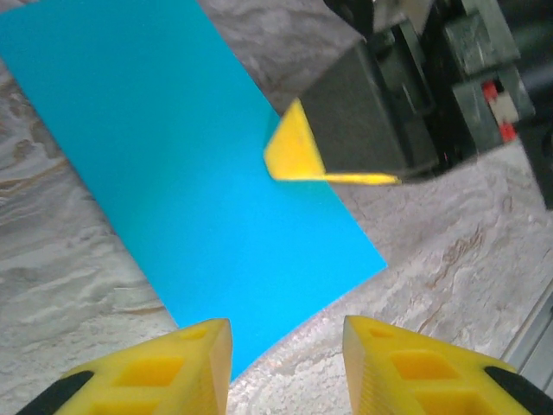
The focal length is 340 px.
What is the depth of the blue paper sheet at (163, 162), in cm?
17.7
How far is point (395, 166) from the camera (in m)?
0.14
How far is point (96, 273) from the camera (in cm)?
15.3
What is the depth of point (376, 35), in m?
0.14
